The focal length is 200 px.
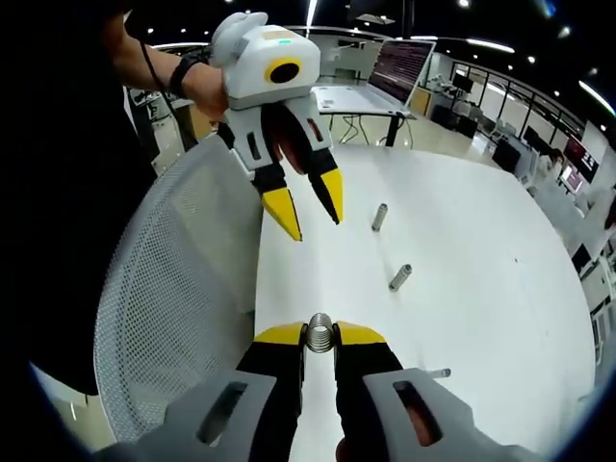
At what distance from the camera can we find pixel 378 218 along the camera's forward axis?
0.34 m

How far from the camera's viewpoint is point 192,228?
26.1 centimetres

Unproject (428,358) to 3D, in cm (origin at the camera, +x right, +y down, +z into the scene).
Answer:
(15.7, 17.1, 21.3)

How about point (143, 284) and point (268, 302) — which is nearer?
point (143, 284)

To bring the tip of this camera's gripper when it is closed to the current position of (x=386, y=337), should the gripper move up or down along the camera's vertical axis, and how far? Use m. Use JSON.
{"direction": "down", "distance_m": 0.076}

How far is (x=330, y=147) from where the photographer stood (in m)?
0.18

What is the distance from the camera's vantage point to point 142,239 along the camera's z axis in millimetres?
169

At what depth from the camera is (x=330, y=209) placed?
0.18 m

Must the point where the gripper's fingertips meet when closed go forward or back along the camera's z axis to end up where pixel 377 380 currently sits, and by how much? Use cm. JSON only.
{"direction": "back", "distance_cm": 7.3}

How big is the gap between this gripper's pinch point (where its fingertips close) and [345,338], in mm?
39

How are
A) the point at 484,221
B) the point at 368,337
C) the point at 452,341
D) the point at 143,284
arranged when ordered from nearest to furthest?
the point at 368,337 → the point at 143,284 → the point at 452,341 → the point at 484,221

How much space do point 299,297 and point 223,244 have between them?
154 mm

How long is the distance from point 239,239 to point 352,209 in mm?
223

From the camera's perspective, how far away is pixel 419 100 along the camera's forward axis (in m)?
3.69

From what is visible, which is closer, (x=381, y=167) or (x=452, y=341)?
(x=452, y=341)

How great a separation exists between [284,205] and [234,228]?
0.698 feet

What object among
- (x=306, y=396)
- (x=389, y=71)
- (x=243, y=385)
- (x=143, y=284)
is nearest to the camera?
(x=243, y=385)

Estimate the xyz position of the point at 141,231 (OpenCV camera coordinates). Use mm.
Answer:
(-196, -4, 169)

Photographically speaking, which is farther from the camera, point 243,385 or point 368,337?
point 368,337

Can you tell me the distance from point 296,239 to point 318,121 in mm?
111

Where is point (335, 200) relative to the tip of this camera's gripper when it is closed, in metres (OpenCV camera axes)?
(0.013, -0.092, 0.053)

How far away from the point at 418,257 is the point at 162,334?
0.40 meters

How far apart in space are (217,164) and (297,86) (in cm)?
21.9

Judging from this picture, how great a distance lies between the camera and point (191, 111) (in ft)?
5.33

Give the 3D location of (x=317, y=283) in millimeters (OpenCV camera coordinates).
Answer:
(2, 70, 292)

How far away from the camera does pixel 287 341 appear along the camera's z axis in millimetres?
86

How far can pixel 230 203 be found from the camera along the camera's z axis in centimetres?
33.2
